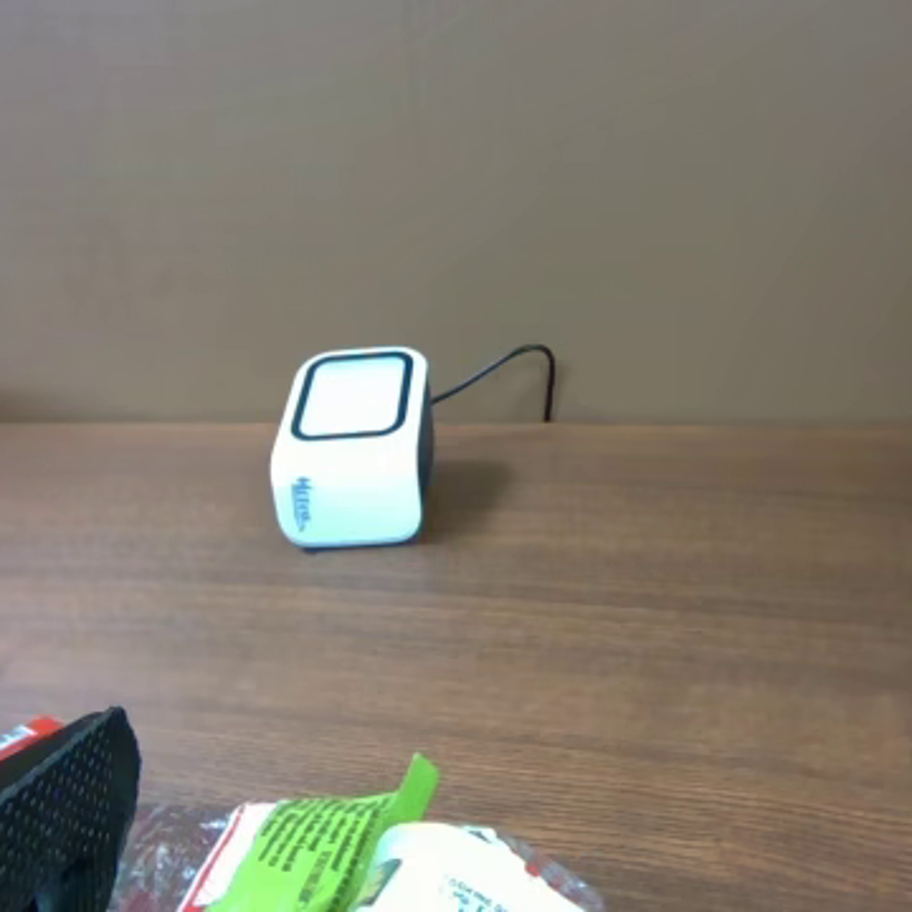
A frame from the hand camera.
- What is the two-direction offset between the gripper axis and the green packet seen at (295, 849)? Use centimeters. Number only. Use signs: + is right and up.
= -7.7, -15.4
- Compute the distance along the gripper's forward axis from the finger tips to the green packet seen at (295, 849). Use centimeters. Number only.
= 11.4
